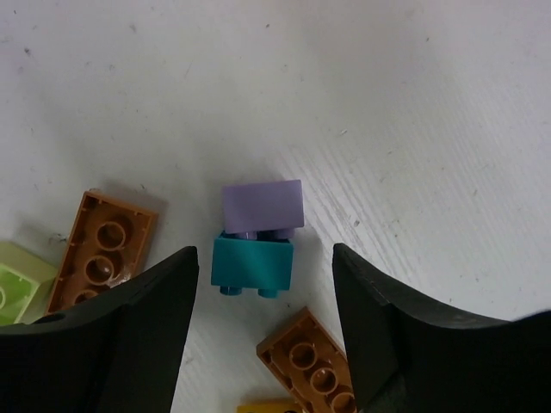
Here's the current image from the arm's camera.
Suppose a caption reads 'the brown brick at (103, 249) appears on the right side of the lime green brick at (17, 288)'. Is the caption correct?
yes
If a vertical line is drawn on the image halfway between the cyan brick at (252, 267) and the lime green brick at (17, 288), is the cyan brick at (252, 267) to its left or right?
right
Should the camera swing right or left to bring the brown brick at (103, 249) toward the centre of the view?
left
